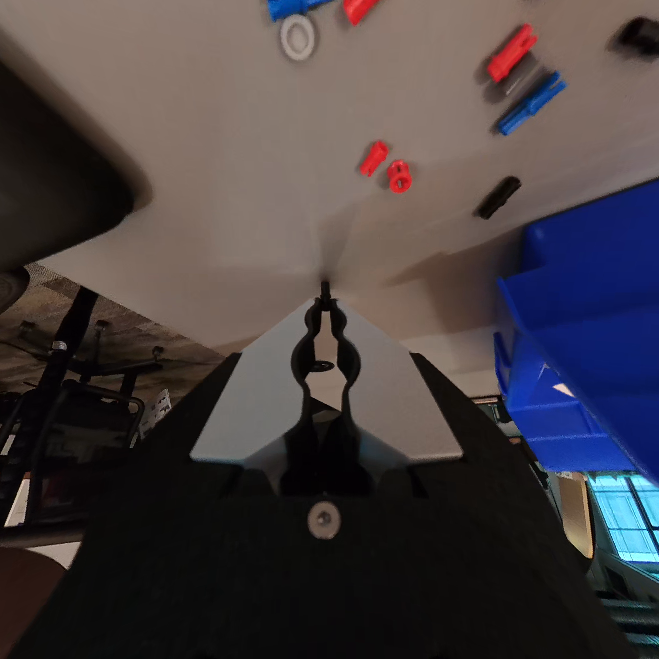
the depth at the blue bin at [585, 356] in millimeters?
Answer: 88
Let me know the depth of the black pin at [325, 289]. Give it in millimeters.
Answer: 149
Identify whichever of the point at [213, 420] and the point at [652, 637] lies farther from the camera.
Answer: point at [652, 637]
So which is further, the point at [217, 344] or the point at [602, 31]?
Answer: point at [217, 344]
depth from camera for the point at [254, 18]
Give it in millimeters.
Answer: 64
